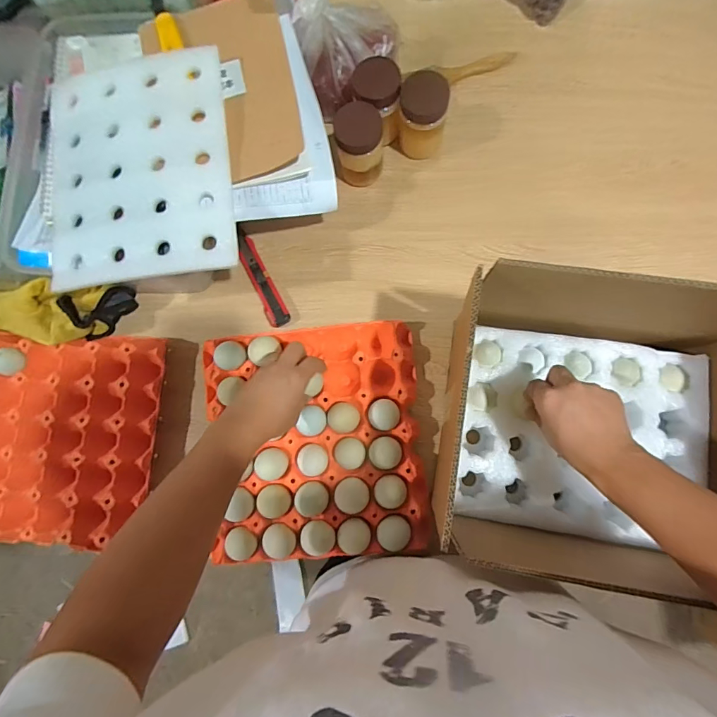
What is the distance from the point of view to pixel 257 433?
1.292ft

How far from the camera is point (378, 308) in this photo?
58.2cm

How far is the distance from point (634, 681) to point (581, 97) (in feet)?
2.26

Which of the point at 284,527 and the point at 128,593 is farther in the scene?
the point at 284,527

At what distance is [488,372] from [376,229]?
10.43 inches

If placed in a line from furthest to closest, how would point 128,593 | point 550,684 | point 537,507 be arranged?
point 537,507, point 128,593, point 550,684

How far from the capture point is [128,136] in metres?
0.48

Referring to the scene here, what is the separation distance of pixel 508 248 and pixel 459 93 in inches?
10.04

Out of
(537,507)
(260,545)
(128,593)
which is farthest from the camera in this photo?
(260,545)

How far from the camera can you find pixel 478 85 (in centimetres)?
61.0

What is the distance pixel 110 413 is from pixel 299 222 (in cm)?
37.0

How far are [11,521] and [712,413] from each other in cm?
85.7

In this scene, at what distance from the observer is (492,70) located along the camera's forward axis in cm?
60.9

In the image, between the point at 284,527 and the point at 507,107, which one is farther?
the point at 507,107

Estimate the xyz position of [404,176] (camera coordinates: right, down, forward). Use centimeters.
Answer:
(6.8, -26.9, 60.5)

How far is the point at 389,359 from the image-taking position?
530mm

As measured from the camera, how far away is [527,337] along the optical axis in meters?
0.50

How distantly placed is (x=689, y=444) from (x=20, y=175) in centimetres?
85.8

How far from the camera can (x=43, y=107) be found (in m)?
0.54

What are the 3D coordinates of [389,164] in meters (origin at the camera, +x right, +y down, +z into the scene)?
(0.046, -0.288, 0.610)

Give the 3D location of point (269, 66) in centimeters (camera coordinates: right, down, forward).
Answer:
(-10.8, -35.7, 50.1)

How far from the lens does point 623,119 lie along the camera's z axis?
584 millimetres

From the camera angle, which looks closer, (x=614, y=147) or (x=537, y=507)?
(x=537, y=507)
